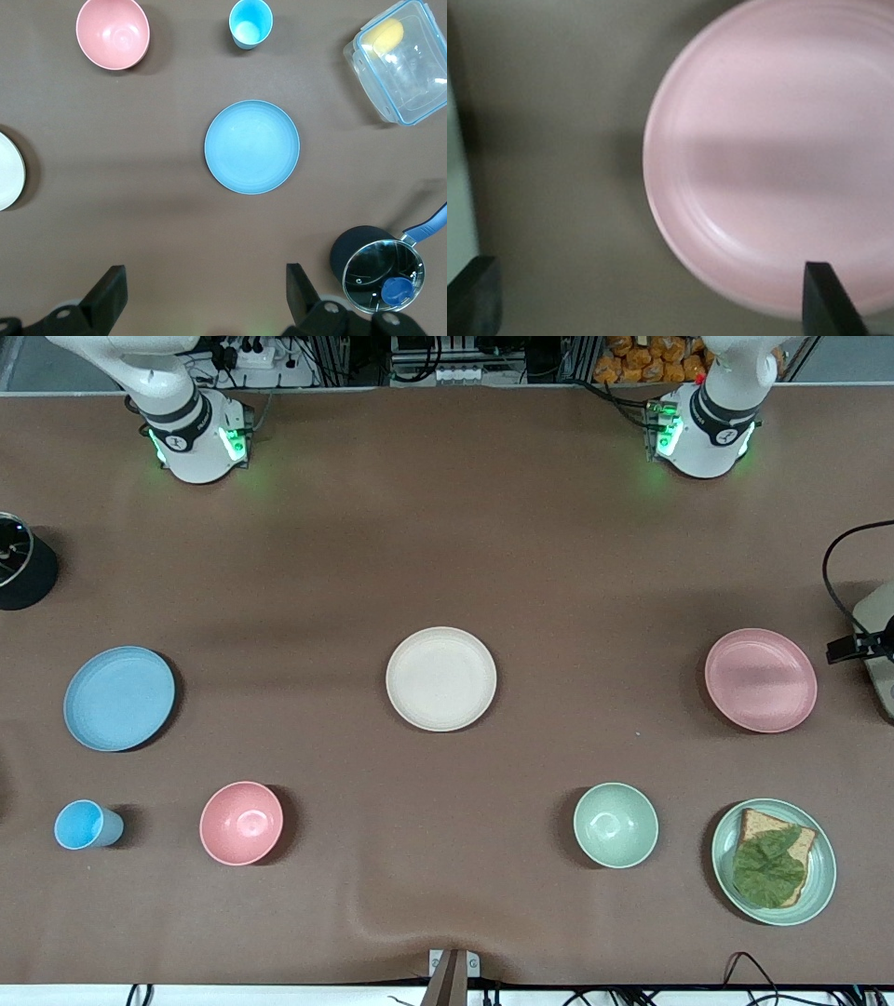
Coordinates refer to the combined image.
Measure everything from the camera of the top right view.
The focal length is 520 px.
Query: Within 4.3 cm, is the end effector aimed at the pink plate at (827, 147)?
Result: No
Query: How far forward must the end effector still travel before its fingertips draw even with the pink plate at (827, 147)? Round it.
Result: Roughly 14 cm
